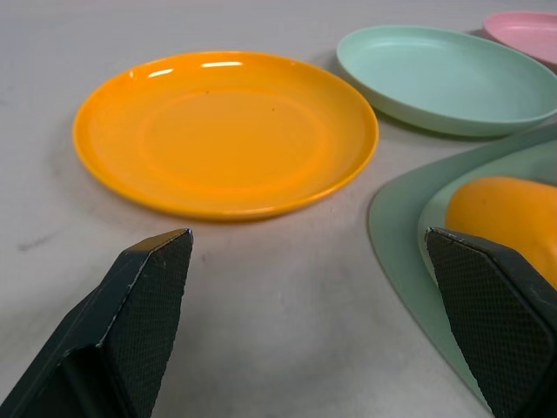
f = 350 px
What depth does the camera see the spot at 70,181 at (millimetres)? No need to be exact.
189 millimetres.
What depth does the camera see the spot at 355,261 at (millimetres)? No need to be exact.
171 millimetres.
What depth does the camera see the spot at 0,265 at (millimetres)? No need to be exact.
153 millimetres.
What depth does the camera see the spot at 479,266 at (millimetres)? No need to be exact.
77 millimetres.
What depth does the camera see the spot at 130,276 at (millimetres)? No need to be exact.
69 millimetres.
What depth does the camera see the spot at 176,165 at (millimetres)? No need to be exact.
210 millimetres.
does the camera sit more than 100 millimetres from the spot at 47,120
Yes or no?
Yes.
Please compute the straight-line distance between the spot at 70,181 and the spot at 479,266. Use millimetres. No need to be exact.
198 millimetres.
